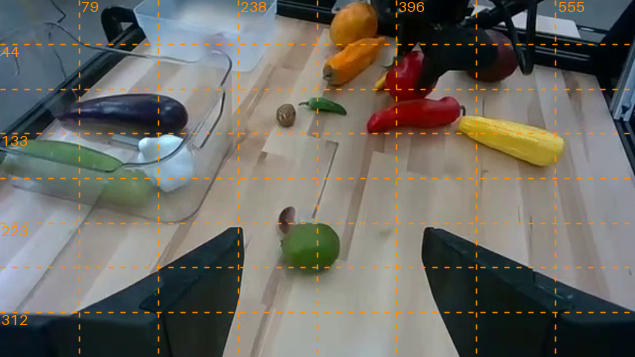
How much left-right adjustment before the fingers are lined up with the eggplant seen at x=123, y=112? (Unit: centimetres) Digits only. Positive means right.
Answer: -22.4
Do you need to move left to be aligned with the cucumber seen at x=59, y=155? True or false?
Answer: True.
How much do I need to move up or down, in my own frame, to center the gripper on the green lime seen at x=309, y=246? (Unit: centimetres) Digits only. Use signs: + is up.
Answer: -10.4
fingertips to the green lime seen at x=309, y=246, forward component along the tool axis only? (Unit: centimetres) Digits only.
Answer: 17.3
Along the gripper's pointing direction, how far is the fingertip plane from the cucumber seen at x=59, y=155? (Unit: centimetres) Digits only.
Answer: 24.1
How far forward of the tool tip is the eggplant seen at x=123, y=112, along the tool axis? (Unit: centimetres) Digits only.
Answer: 31.6
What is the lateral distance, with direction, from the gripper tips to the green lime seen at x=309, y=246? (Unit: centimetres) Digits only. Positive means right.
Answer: -0.5
